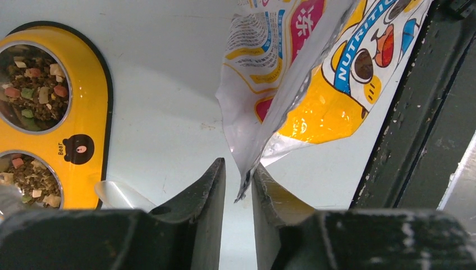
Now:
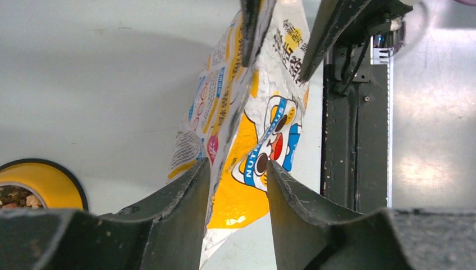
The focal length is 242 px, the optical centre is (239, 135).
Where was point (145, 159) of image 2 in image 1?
[181, 50]
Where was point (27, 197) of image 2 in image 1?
[51, 65]
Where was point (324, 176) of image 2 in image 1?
[389, 119]
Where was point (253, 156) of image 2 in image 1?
[352, 47]
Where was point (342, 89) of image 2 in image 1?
[461, 7]
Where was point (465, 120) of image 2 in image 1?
out of view
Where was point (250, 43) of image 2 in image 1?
moved
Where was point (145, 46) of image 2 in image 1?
out of view
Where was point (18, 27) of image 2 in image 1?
out of view
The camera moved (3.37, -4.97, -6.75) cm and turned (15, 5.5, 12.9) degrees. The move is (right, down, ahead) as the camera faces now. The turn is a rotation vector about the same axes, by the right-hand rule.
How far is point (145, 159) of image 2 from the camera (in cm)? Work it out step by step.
Same point in image 1: (181, 50)
Lens distortion: small
Corrected for the turn = (181, 50) rotated by (-15, -5.5, -12.9) degrees = (149, 132)
Shift in y = 132 − 159 = -27 px
Pixels from centre = 132 − 135 = -3 px
Depth = (focal length × move down − pixels from centre × move ahead) / shift = (242 × (-4.97) − (-3) × (-6.75)) / (-27) = (-1202.74 − 20.25) / (-27) = -1222.99 / (-27) = 45.3 cm
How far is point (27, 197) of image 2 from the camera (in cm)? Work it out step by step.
Same point in image 1: (51, 65)
Lens distortion: small
Corrected for the turn = (51, 65) rotated by (-15, -5.5, -12.9) degrees = (10, 175)
Shift in y = 175 − 197 = -22 px
Pixels from centre = 175 − 135 = 40 px
Depth = (focal length × move down − pixels from centre × move ahead) / shift = (242 × (-4.97) − 40 × (-6.75)) / (-22) = (-1202.74 − (-270)) / (-22) = -932.74 / (-22) = 42.4 cm
